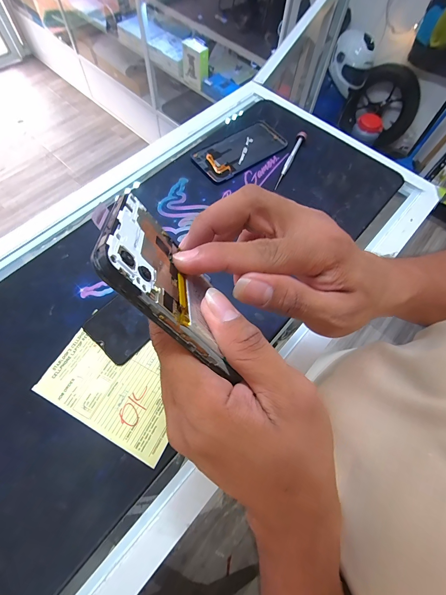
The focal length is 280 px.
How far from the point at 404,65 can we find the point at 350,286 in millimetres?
2379

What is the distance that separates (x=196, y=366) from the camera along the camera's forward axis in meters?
0.127

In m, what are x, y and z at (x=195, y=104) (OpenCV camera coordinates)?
(-0.154, -1.092, 1.565)

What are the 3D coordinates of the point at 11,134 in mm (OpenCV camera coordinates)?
(-1517, -1167, 1978)

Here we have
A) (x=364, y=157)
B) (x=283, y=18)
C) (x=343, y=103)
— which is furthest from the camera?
(x=343, y=103)

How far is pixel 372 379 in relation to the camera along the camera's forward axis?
259 millimetres

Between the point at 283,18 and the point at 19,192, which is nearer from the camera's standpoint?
the point at 283,18

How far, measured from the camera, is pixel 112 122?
208.7 centimetres

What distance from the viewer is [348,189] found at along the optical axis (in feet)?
1.434

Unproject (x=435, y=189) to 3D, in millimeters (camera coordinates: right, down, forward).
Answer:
(335, -170, 435)

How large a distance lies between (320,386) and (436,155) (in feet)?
7.276

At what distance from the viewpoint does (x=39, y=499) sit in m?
0.255

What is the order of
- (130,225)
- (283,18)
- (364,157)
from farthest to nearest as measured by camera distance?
(283,18) > (364,157) > (130,225)

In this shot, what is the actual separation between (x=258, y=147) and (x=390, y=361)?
1.268 feet

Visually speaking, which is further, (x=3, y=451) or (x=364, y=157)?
(x=364, y=157)

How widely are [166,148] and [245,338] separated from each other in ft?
1.432

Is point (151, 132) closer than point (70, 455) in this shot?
No

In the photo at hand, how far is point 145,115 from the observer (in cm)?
181.2

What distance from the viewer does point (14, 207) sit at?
5.515 feet

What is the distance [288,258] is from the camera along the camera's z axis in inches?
6.18

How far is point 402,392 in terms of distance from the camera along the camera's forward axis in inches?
8.53

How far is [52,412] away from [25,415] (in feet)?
0.087

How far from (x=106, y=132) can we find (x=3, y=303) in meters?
2.190
